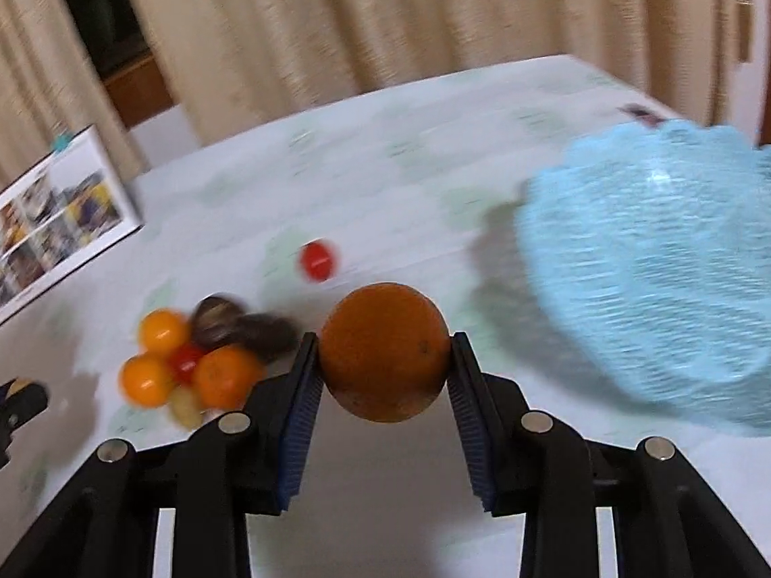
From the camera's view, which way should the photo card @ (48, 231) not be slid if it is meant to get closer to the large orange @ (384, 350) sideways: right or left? left
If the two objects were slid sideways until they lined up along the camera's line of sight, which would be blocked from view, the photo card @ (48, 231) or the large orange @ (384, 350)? the photo card
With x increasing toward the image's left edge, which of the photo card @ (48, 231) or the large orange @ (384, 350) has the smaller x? the large orange
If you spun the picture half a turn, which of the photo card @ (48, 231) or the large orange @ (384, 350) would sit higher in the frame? the large orange
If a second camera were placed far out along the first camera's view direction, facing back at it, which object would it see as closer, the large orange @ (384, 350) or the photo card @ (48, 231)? the photo card
